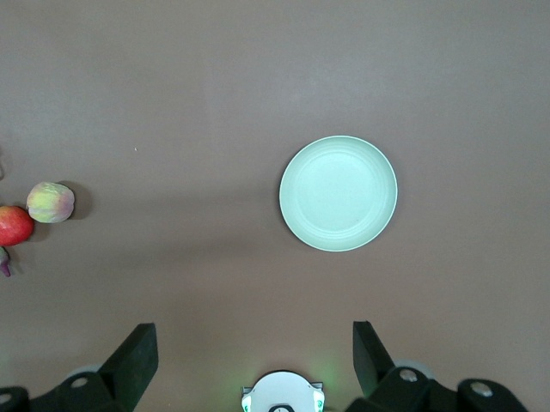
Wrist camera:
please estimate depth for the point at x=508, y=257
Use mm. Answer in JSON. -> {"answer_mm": 682}
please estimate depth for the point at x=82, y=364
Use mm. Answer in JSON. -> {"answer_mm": 741}
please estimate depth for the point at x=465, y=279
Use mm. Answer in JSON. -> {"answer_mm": 693}
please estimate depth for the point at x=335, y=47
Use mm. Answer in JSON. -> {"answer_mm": 596}
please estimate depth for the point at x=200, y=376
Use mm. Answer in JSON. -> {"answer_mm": 747}
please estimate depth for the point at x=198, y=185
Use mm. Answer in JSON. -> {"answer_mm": 652}
